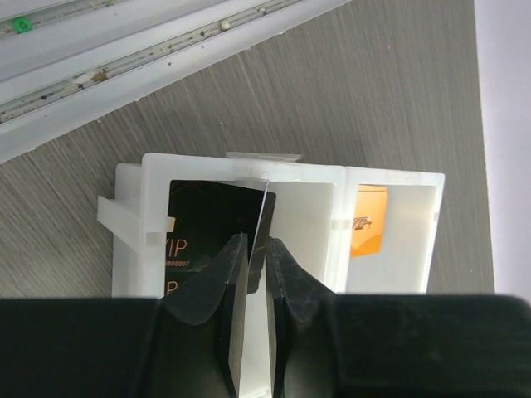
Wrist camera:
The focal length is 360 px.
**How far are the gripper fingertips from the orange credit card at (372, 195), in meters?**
That's about 0.175 meters.

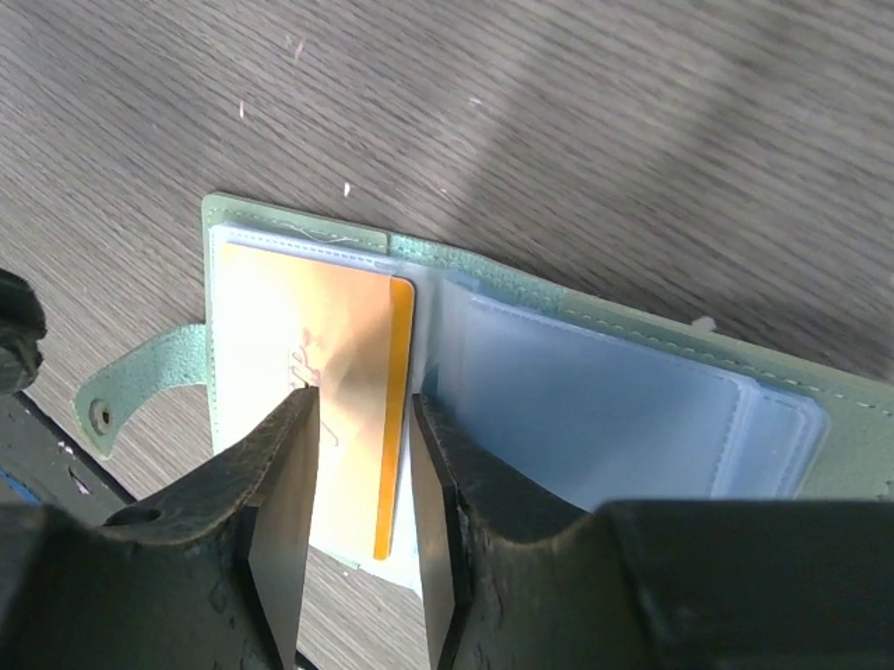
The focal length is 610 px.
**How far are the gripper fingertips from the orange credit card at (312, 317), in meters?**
That's about 0.025 meters.

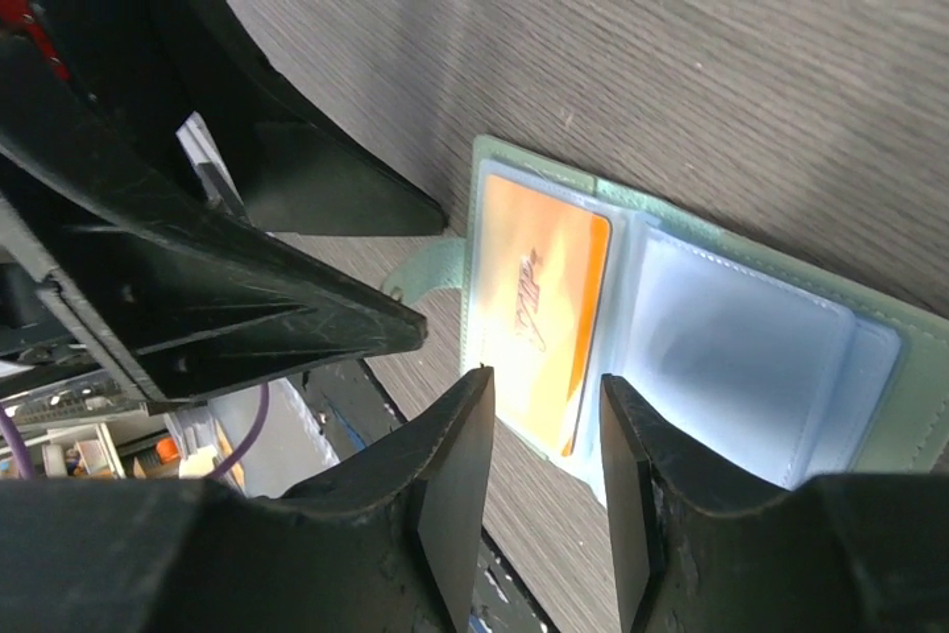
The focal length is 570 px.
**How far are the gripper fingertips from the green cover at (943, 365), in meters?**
That's about 0.089 meters.

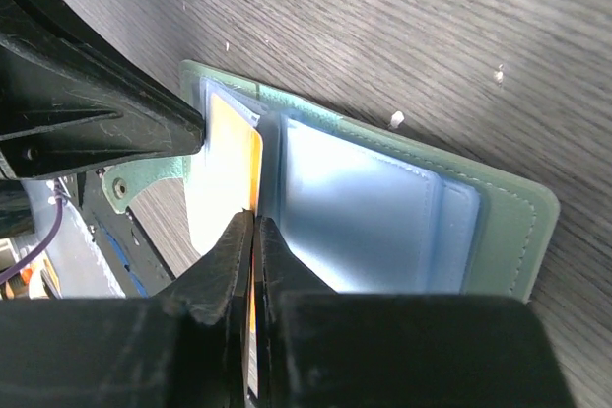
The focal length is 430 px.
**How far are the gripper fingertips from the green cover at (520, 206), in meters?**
That's about 0.083 meters.

